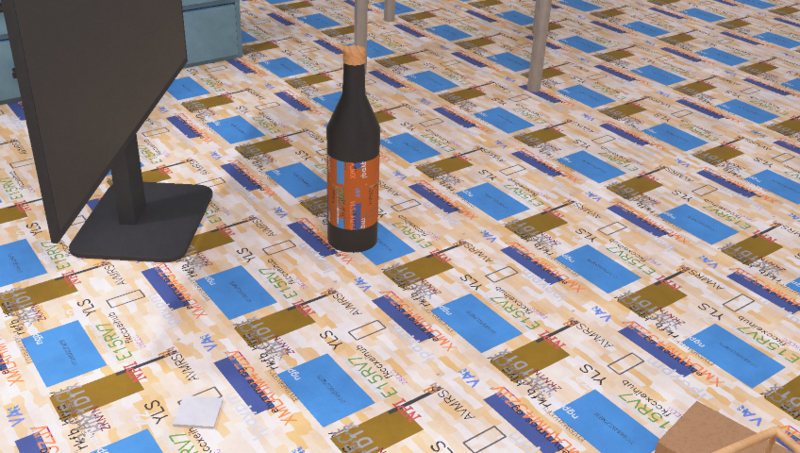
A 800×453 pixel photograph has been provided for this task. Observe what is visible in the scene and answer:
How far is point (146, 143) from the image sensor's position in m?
1.554

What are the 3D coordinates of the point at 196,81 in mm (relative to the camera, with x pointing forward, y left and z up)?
(1812, 430, 306)

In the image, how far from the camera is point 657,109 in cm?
177.4

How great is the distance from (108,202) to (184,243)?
18.3 centimetres

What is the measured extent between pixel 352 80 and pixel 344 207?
0.186 metres

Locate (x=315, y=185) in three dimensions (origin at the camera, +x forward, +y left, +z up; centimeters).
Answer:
(144.5, 14.2, 6.9)

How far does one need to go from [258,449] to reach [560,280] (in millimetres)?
514

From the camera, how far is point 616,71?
76.99 inches

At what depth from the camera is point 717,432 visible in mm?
954

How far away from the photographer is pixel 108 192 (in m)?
1.378

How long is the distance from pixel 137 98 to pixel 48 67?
30.0 centimetres

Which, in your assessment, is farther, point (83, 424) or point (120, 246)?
point (120, 246)

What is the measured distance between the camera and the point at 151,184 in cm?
140.7

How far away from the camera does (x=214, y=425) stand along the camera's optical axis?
0.960 metres

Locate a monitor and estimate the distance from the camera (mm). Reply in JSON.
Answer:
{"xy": [97, 118], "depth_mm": 1095}

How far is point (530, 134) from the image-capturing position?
64.93 inches

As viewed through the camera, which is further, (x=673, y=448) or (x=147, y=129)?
(x=147, y=129)

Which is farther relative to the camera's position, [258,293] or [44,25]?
[258,293]
